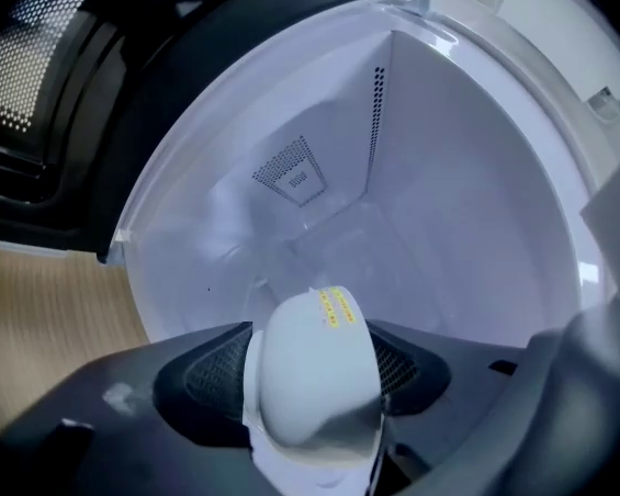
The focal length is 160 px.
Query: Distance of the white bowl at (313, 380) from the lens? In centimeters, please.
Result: Roughly 5.4 centimeters
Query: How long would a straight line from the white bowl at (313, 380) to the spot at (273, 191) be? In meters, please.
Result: Roughly 0.163 meters
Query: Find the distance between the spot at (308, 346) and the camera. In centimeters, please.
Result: Roughly 6.2 centimeters
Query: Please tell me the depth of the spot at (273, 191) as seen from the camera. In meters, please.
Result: Roughly 0.167 meters
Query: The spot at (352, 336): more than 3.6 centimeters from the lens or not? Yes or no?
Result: Yes
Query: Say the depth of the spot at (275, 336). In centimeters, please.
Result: Roughly 6.9 centimeters
